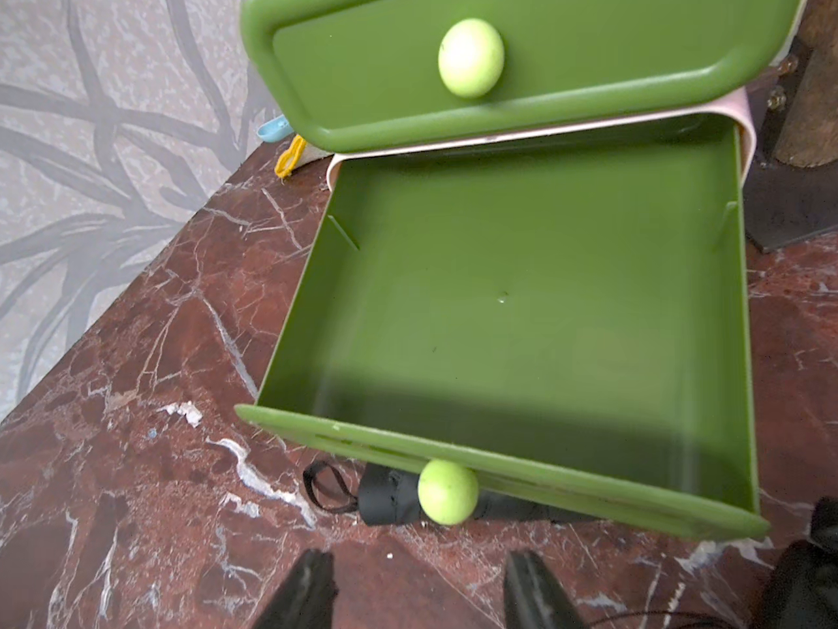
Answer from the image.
how much do we shift the wrist sideways to center the fingers on the top drawer seen at [549, 49]
I need it in centimetres. Round it. right by 5
how much do we shift the wrist sideways to center the fingers on the folded black umbrella seen at [386, 493]
I need it in centimetres. Round it. left by 2
Would the gripper still be short of the top drawer seen at [549, 49] after advancing 5.3 cm in the direction it points? Yes
By how much should the gripper move forward to bring its tips level with the folded black umbrella seen at [386, 493]? I need it in centimetres. Round it. Leave out the unit. 11
